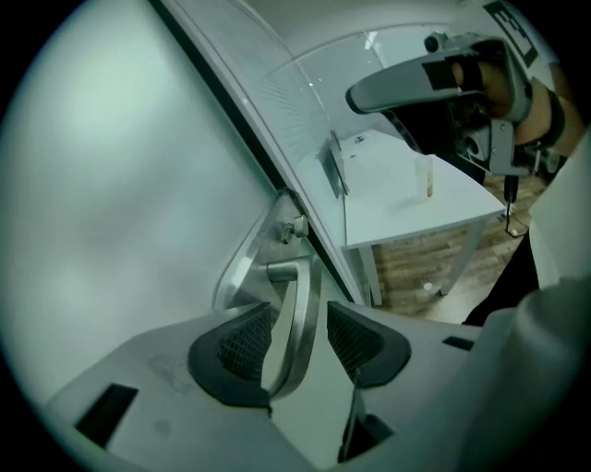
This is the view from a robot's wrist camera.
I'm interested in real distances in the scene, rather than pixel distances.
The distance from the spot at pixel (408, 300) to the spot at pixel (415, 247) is 528 mm.
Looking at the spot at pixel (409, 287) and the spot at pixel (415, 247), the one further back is the spot at pixel (415, 247).
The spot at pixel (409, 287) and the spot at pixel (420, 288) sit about 89 mm from each other.
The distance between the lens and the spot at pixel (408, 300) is 841 mm.
